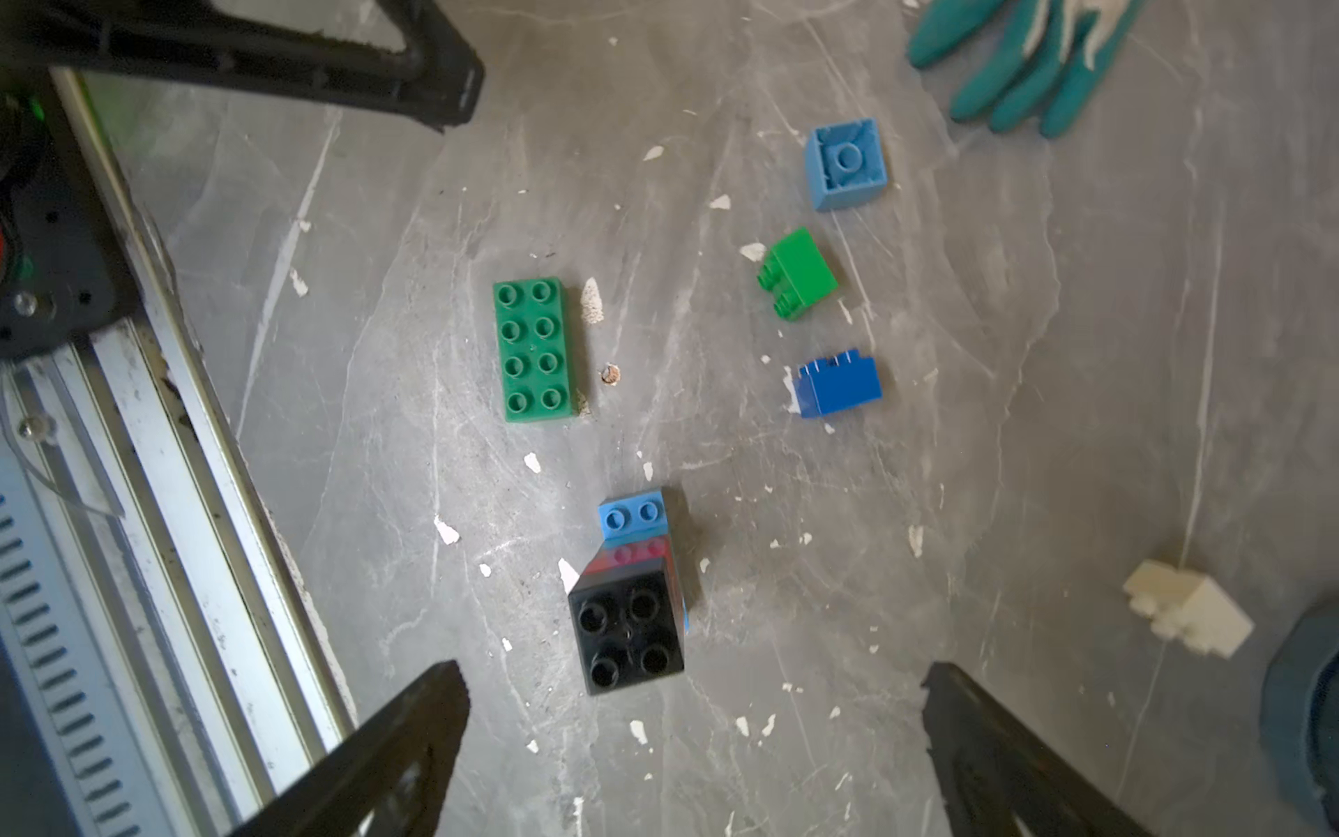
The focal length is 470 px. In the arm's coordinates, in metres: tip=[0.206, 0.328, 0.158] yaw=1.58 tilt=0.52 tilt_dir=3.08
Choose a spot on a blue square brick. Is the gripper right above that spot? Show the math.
Blue square brick: pixel (634, 518)
Where the gripper would land: (680, 601)
Error right in the picture ≈ -0.020 m
Error up in the picture ≈ 0.014 m
Picture right, in the arm's axes = (cos(yaw), sin(yaw)) = (cos(1.58), sin(1.58)) = (-0.009, 1.000)
Picture up, in the arm's axes = (-sin(yaw), cos(yaw)) = (-1.000, -0.009)
Move = error right * picture right + error up * picture up = -0.020 * (-0.009, 1.000) + 0.014 * (-1.000, -0.009) = (-0.014, -0.020) m
Target = tip + move = (0.206, 0.328) + (-0.014, -0.020) = (0.192, 0.308) m
Distance to move = sqrt((-0.014)^2 + (-0.020)^2) = 0.024 m
Lined up (within 0.02 m)? 0.024 >= 0.02, so no
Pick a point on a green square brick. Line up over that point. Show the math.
Green square brick: pixel (527, 303)
Where the gripper would land: (680, 601)
Error right in the picture ≈ -0.072 m
Error up in the picture ≈ 0.111 m
Picture right, in the arm's axes = (cos(yaw), sin(yaw)) = (cos(1.58), sin(1.58)) = (-0.009, 1.000)
Picture up, in the arm's axes = (-sin(yaw), cos(yaw)) = (-1.000, -0.009)
Move = error right * picture right + error up * picture up = -0.072 * (-0.009, 1.000) + 0.111 * (-1.000, -0.009) = (-0.110, -0.073) m
Target = tip + move = (0.206, 0.328) + (-0.110, -0.073) = (0.096, 0.255) m
Distance to move = sqrt((-0.110)^2 + (-0.073)^2) = 0.132 m
Lined up to begin with (within 0.02 m)? 0.132 >= 0.02, so no
